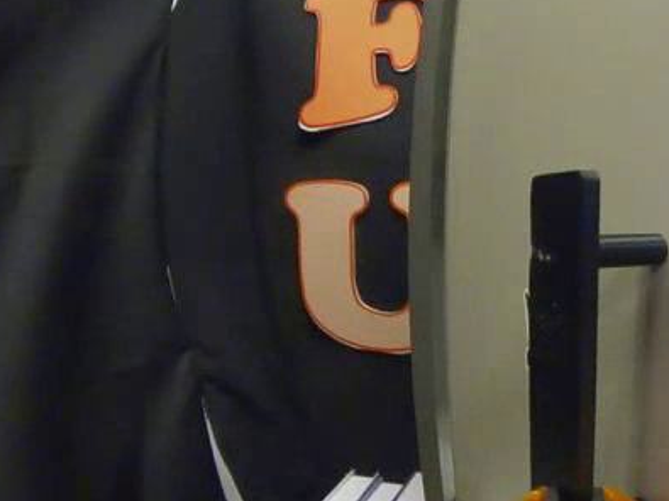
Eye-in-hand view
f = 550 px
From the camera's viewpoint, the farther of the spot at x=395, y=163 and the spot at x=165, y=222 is the spot at x=165, y=222.
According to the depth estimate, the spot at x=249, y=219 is 104.5 centimetres from the camera.
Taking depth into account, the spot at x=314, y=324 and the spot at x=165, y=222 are 36.5 centimetres apart.
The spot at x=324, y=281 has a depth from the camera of 95.3 centimetres.
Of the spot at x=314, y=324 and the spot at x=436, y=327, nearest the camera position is the spot at x=436, y=327.
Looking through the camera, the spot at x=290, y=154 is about 95.9 centimetres away.
